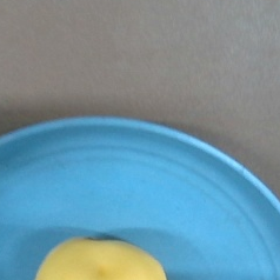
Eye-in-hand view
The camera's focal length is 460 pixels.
Q1. Check whether the distance from the camera to the spot at <24, 207> exceeds 9 centimetres. Answer yes or no.
A1. Yes.

Q2. How far into the scene is the plate at <121, 172>, counting from the camera? No need to be exact. Spell it out.
A2. Twenty centimetres.

Q3. What's the camera depth reading for the spot at <16, 49>? No need to be exact. Spell it out.
A3. Twenty centimetres.

Q4. At what distance from the camera does the spot at <16, 49> appear? No need to be exact. Spell it out.
A4. Twenty centimetres.

Q5. Work out how far the plate at <121, 172> is from the spot at <16, 49>. No need to be exact. Spell it out.
A5. Seven centimetres.

Q6. Find the distance between the spot at <273, 279> and the camera. No need to be exact. Spell it out.
A6. Twenty centimetres.

Q7. Please give distance of the spot at <244, 55> from the spot at <16, 49>. No need to be exact. Spell it out.
A7. Ten centimetres.

